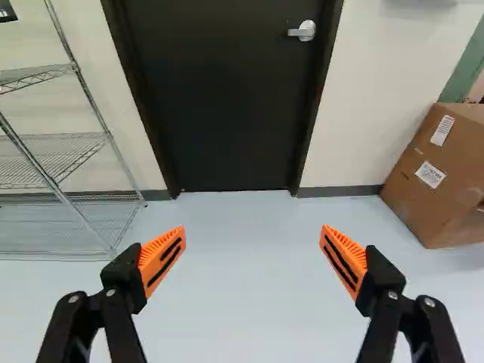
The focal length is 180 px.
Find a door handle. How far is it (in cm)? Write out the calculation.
Pixel: (306, 30)
Edge pixels: (287, 30), (315, 30)
Span in pixels = 315 - 287 = 28 px
Actual span: about 13.4 cm
Distance = focal length * actual span / span in pixels = 180 * 13.4 / 28 = 86.1 cm
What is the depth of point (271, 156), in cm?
131.8
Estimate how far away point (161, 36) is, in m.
0.87
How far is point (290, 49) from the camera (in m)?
0.91
